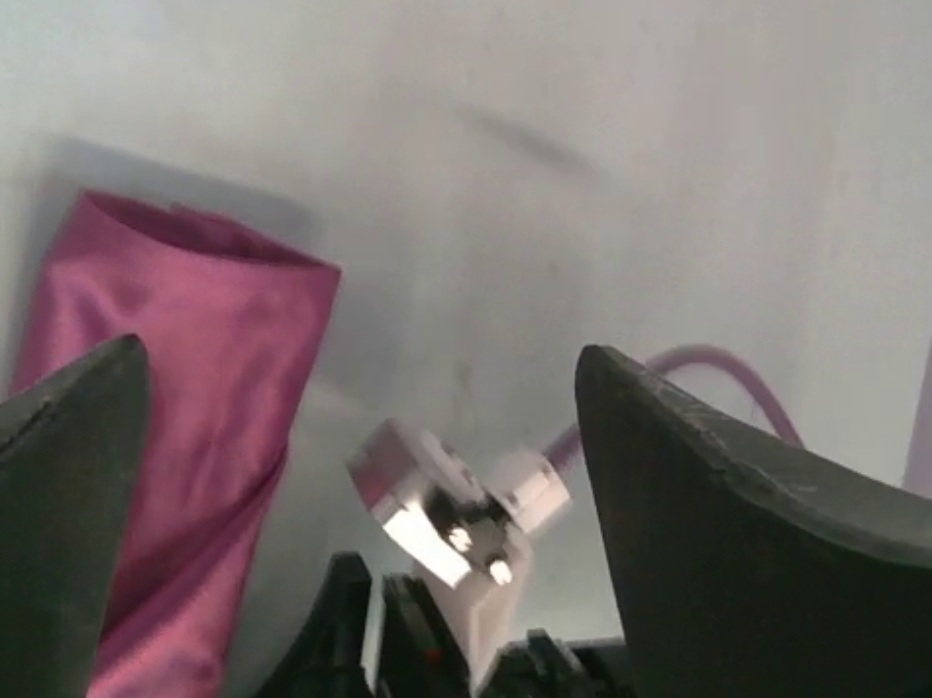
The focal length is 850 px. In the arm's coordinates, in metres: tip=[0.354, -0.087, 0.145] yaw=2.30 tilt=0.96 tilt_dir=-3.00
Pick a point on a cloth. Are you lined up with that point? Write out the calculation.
Cloth: pixel (169, 275)
Spot straight below the gripper: (104, 286)
Gap right in the picture ≈ 0.019 m
Gap up in the picture ≈ 0.002 m
Picture right, in the arm's axes = (cos(yaw), sin(yaw)) = (cos(2.30), sin(2.30)) = (-0.666, 0.746)
Picture up, in the arm's axes = (-sin(yaw), cos(yaw)) = (-0.746, -0.666)
Move = gap right · picture right + gap up · picture up = 0.019 · (-0.666, 0.746) + 0.002 · (-0.746, -0.666) = (-0.014, 0.013) m
Goal = tip + move = (0.354, -0.087) + (-0.014, 0.013) = (0.340, -0.074) m
Length of the move = √((-0.014)² + 0.013²) = 0.019 m
Lined up (within 0.02 m)? 0.019 < 0.02, so yes
